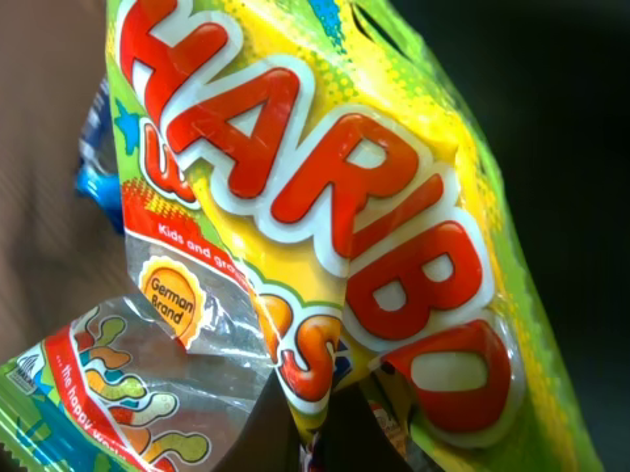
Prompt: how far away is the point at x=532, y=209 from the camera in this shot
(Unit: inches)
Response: 7.7 in

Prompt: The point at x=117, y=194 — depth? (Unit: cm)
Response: 26.2 cm

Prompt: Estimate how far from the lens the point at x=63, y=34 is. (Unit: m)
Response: 0.357 m

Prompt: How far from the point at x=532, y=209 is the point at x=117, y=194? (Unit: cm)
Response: 23.3 cm

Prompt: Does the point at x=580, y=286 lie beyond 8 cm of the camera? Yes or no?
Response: Yes

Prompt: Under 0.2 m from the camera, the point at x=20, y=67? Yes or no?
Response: No

